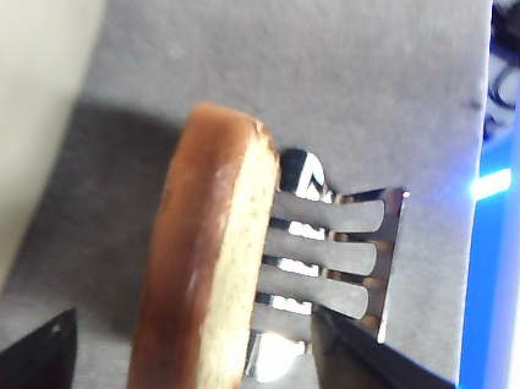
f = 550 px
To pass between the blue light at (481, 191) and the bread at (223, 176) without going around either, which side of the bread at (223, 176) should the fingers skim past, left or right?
Right.
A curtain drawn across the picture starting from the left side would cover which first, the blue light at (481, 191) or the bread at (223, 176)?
The bread.
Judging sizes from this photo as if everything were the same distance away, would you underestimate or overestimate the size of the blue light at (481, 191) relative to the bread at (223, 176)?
Underestimate.
